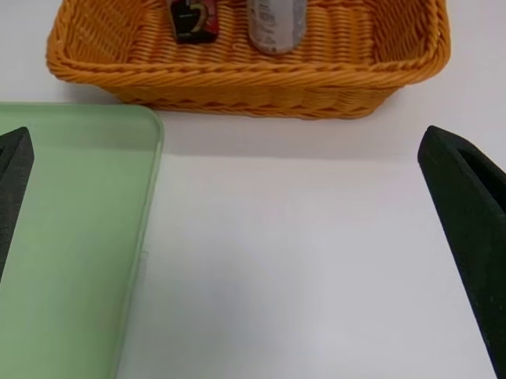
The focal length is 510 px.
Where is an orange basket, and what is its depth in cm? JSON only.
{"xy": [376, 45], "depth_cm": 43.9}
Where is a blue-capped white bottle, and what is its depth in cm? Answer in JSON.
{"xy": [282, 12], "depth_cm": 40.9}
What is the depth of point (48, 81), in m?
0.503
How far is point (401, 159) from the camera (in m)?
0.393
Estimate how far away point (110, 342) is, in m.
0.351
